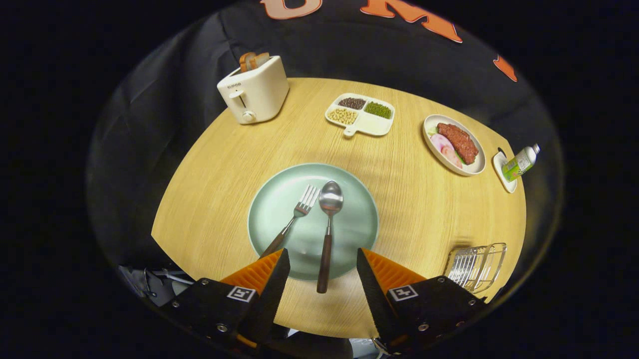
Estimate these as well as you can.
In camera coordinates, the pale green plate at (271, 209) has a depth of 27.6 cm.
The camera's distance to the toaster at (255, 89) comes out to 28.2 cm.
Given the spot at pixel (385, 150) and the fork at (298, 212), the farther one from the lens is the spot at pixel (385, 150).
